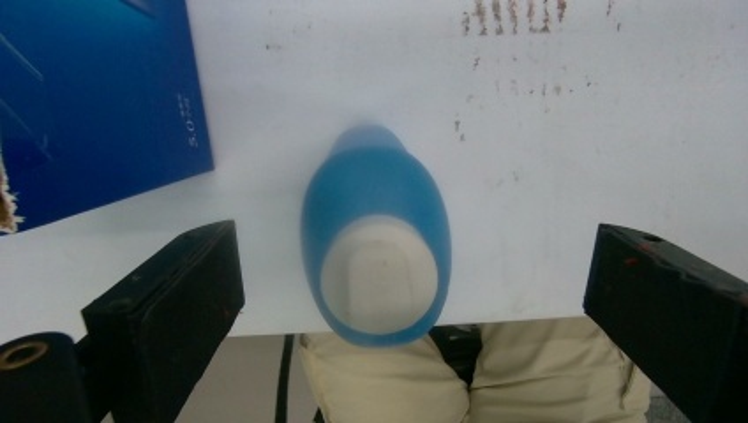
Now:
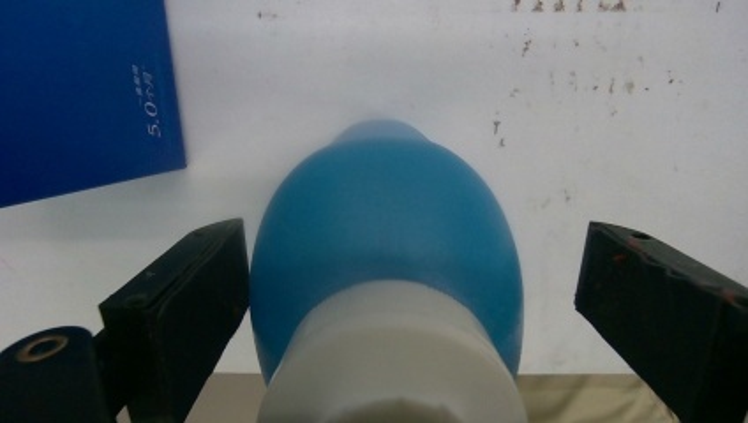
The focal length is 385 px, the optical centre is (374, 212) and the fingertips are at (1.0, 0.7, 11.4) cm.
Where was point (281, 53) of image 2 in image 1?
[286, 76]
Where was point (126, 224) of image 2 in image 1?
[166, 219]
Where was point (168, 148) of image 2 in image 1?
[200, 156]
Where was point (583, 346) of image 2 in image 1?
[537, 296]
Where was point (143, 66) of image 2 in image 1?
[184, 93]
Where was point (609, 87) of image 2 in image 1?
[542, 91]
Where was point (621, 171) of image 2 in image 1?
[557, 155]
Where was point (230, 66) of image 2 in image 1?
[246, 87]
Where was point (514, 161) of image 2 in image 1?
[473, 151]
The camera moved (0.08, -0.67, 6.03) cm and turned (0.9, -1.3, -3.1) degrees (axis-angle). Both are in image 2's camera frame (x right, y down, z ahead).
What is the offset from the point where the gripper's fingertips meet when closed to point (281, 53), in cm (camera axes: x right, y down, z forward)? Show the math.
Match in image 1: (286, 76)
Lens distortion: small
Corrected for the turn = (286, 76) rotated by (-0.9, 1.3, 3.1) degrees = (303, 79)
Parallax in y = 79 - 53 = 26 px
Pixels from centre = 79 - 212 = -133 px
Depth = (focal length * move down - pixels from centre * move ahead) / parallax = (385 * (-0.67) - (-133) * 6.03) / 26 = (-257.95 - (-801.99)) / 26 = 544.04 / 26 = 20.9 cm
Right of the camera = (x - centre x) * depth / focal length = (281 - 374) * 20.9 / 385 = -5.0 cm
Down from the camera = (y - centre y) * depth / focal length = (53 - 212) * 20.9 / 385 = -8.6 cm
From the fingertips = (right, down, depth) - fingertips = (-5.0, -8.6, 20.9) - (1.0, 0.7, 11.4) = (-6.0, -9.3, 9.5) cm
Is that point where the fingertips would close? no
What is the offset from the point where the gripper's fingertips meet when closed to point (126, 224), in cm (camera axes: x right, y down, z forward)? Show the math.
Match in image 1: (166, 219)
Lens distortion: small
Corrected for the turn = (166, 219) rotated by (-0.9, 1.3, 3.1) degrees = (177, 214)
Parallax in x = 177 - 126 = 51 px
Pixels from centre = 177 - 374 = -197 px
Depth = (focal length * move right - pixels from centre * move ahead) / parallax = (385 * 0.08 - (-197) * 6.03) / 51 = (30.8 - (-1187.91)) / 51 = 1218.71 / 51 = 23.9 cm
Right of the camera ~ -15.6 cm
Down from the camera ~ 0.8 cm
From the fingertips = (right, down, depth) - fingertips = (-15.6, 0.8, 23.9) - (1.0, 0.7, 11.4) = (-16.6, 0.1, 12.5) cm
Is that point where the fingertips would close? no
